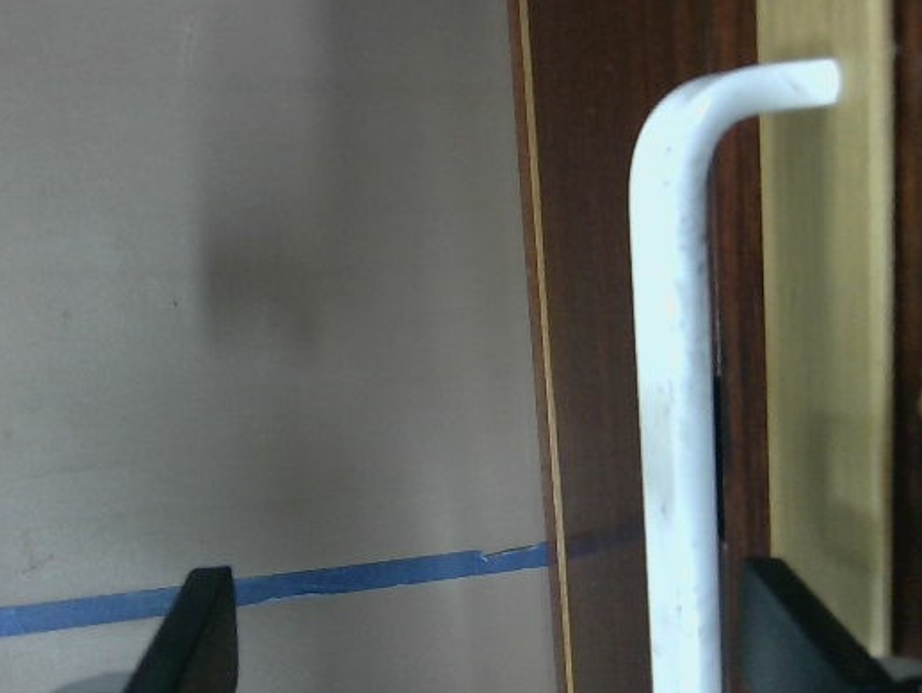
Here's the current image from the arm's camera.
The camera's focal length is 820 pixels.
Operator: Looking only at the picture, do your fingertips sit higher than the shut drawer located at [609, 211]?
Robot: No.
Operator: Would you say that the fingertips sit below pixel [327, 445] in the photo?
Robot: Yes.
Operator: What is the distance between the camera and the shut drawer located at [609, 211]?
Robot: It's 23.4 centimeters away.
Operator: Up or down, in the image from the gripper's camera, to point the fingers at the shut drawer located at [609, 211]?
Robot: That's a move up.
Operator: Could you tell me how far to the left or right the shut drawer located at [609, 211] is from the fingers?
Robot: Best guess: 4.3 centimeters right.
